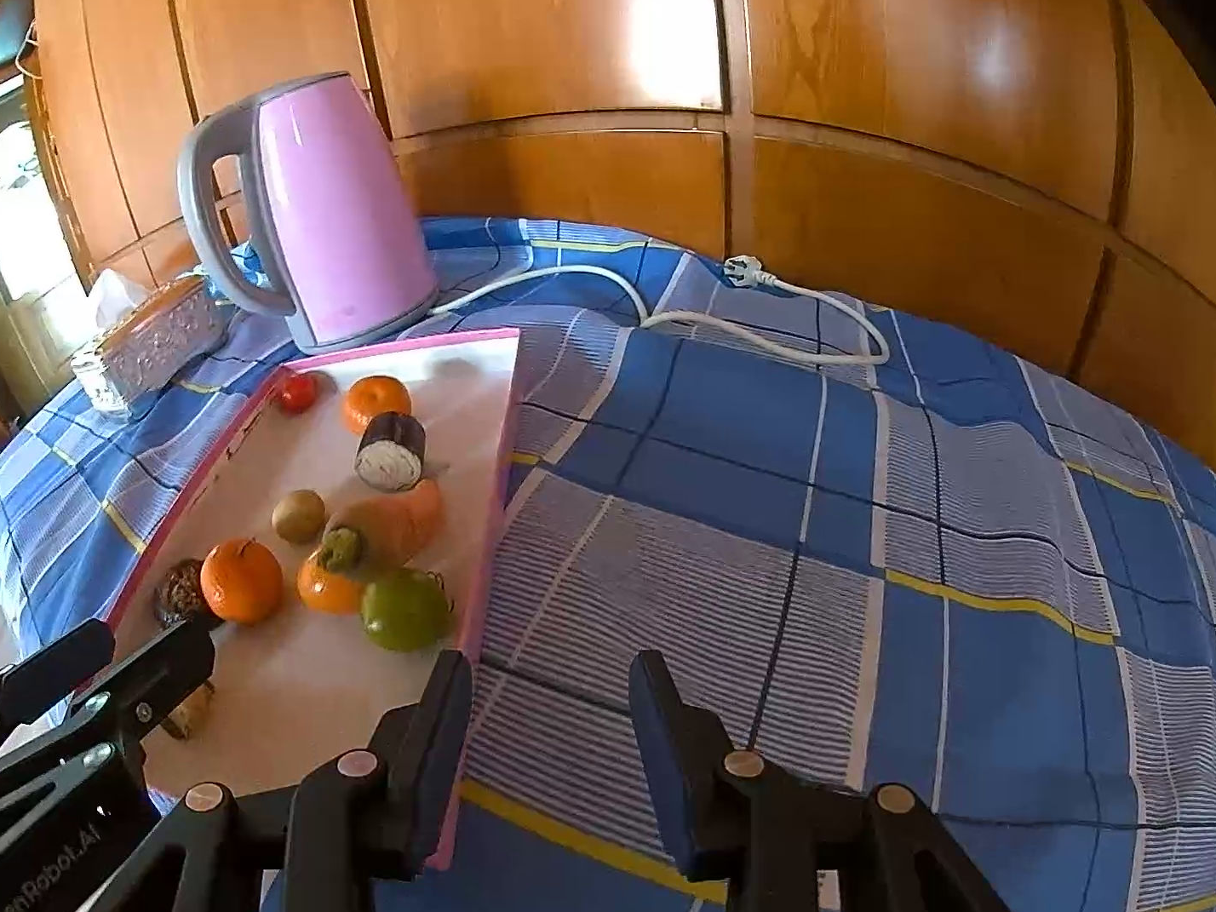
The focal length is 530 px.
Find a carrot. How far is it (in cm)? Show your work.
Location: (378, 534)
Edges: (369, 499), (394, 567)
Size in pixels = sqrt((394 - 369)**2 + (567 - 499)**2) = 72 px
True size ~ 2.4 cm
Depth = focal length * true size / size in pixels = 530 * 2.4 / 72 = 17.7 cm
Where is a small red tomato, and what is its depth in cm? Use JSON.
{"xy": [297, 392], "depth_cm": 32.9}
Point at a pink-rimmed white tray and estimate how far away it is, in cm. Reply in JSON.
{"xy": [302, 684], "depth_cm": 19.0}
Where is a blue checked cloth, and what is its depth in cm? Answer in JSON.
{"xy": [941, 573], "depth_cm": 19.8}
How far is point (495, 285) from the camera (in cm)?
42.4
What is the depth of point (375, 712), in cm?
17.9
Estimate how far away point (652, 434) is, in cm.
28.4
